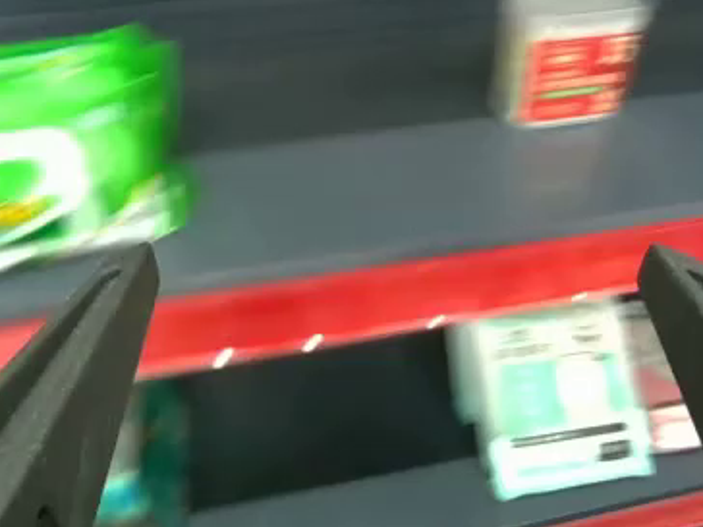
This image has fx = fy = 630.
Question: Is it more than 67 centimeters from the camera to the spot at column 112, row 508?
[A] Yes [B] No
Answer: B

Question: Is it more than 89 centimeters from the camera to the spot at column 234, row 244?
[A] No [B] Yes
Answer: A

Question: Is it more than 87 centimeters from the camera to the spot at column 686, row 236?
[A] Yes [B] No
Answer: B

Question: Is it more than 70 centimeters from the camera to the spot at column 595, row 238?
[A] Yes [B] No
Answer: B

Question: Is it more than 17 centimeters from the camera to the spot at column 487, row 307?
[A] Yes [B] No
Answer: A

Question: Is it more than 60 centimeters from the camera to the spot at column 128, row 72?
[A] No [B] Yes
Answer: A

